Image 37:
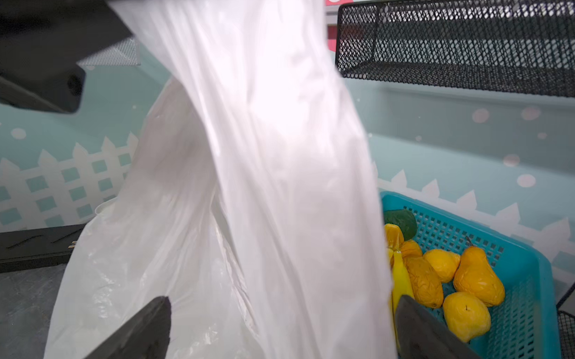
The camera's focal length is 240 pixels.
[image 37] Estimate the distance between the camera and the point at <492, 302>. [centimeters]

I'd estimate 36.9 cm.

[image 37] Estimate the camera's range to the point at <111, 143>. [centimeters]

61.1 cm.

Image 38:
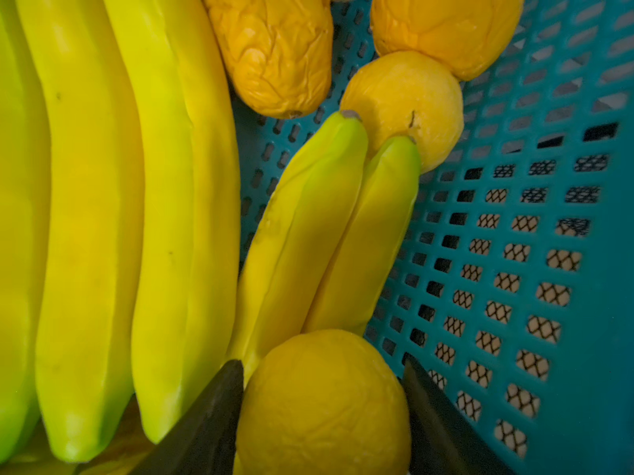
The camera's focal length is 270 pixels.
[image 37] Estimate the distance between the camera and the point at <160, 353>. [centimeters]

I'd say 8.7 cm.

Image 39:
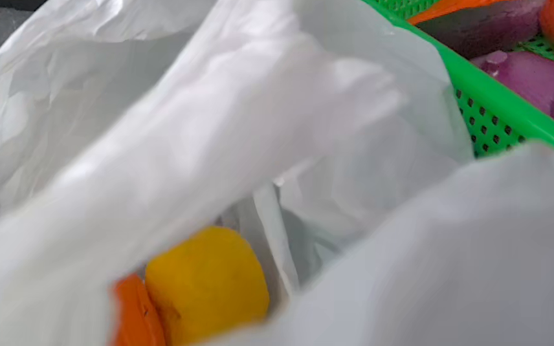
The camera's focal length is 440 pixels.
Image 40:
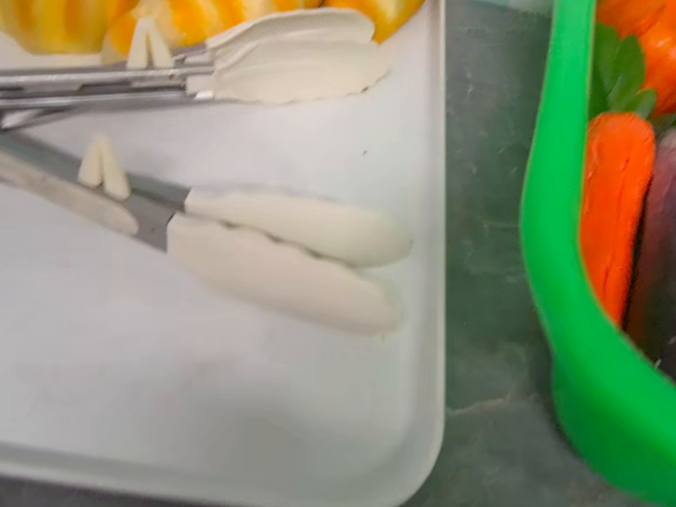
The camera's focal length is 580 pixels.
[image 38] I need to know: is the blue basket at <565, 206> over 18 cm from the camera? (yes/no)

No.

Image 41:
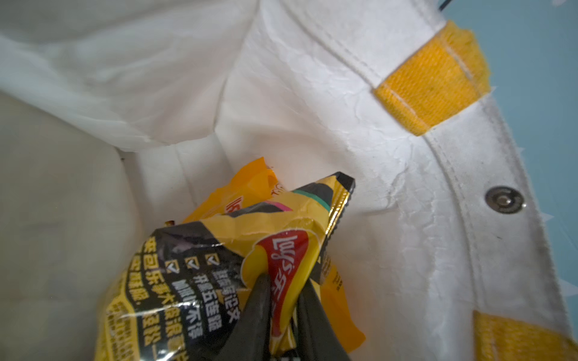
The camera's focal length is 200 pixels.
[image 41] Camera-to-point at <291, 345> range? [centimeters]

Its depth is about 7.1 cm.

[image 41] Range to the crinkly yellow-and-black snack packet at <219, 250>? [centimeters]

8.7 cm.

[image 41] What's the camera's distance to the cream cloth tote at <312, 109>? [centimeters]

It's roughly 12.0 cm from the lens.

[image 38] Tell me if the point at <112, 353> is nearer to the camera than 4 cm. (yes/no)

No.

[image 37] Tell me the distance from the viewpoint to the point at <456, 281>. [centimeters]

The camera is 40.4 cm from the point at <456, 281>.

